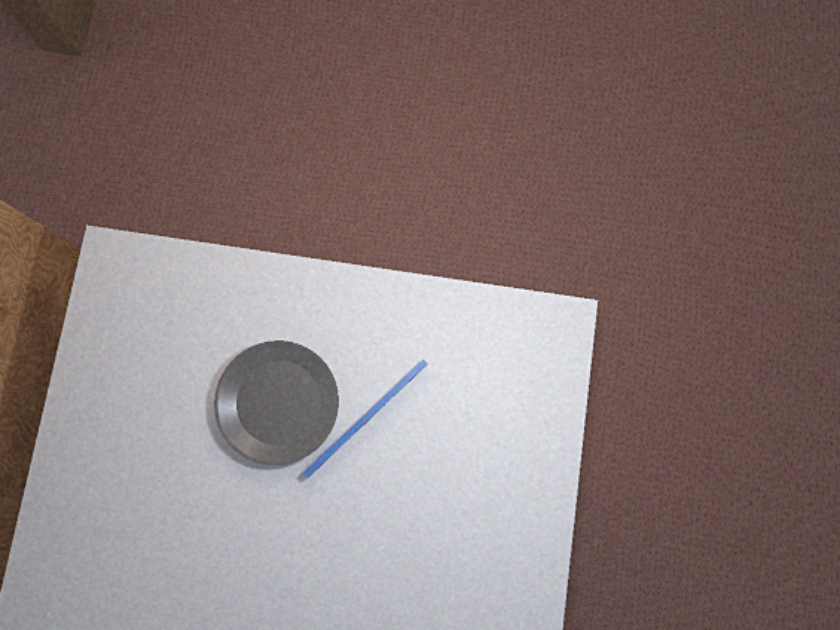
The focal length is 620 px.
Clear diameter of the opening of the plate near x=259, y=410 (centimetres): 19.7 cm
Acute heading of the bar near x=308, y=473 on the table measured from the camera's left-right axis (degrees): 44°
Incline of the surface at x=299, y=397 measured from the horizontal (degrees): 0°
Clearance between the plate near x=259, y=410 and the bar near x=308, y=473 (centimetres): 1.2 cm
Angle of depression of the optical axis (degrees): 78°
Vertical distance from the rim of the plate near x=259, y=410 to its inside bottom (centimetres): 1.5 cm
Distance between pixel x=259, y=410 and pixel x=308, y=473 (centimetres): 13.1 cm
